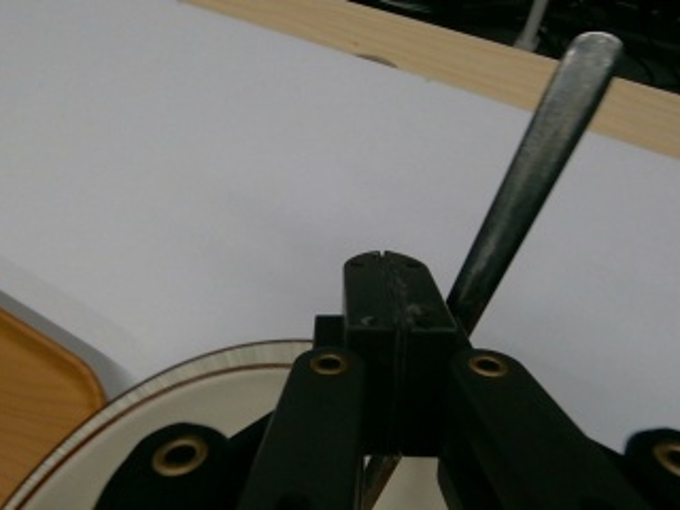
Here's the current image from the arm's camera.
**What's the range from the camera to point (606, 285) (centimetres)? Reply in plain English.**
It's about 20.5cm away.

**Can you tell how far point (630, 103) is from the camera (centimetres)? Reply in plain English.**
The depth is 31.2cm.

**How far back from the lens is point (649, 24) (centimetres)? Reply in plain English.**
Somewhere near 160.3cm.

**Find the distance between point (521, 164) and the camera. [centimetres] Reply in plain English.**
I'd estimate 7.0cm.

